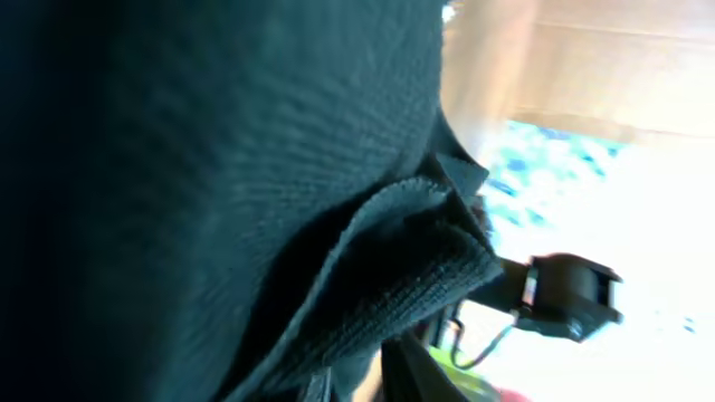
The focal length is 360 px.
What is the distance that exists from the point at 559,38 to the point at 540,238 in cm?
51.5

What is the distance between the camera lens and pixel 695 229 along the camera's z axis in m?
0.828

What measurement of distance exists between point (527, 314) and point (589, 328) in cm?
5.5

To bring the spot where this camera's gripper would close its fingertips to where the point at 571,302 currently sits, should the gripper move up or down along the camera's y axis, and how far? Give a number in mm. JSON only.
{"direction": "down", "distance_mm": 63}

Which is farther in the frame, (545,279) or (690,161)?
(690,161)

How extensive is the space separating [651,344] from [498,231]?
0.712 m

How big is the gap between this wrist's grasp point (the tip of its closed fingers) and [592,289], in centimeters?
35.3

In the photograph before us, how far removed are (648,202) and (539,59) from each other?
0.426m

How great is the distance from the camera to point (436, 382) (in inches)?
2.49

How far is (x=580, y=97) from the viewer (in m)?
0.789

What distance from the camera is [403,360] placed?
0.250 ft

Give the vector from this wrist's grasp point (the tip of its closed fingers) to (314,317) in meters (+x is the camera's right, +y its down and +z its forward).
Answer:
(-0.008, -0.010, -0.021)

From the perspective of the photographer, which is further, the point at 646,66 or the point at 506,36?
the point at 646,66

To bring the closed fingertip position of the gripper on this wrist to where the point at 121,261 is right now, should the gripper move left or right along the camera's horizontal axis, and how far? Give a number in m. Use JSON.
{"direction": "left", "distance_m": 0.029}

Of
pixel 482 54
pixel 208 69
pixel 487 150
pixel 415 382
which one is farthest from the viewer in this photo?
pixel 487 150

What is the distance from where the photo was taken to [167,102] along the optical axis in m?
0.045

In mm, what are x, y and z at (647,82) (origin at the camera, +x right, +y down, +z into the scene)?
(584, -243, 726)

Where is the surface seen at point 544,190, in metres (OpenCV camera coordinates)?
(0.479, -0.030, 0.929)

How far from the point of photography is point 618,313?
34.1 cm

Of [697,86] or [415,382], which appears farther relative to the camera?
[697,86]

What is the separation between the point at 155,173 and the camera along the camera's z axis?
4.6 centimetres

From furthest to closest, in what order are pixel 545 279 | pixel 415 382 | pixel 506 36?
pixel 506 36 → pixel 545 279 → pixel 415 382

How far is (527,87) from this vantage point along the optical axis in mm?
822

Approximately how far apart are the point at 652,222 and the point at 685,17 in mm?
450

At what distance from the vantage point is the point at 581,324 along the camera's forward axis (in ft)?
1.156

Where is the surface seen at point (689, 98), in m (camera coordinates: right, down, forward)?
(0.656, -0.205, 0.711)

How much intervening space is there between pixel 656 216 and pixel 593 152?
0.217 metres
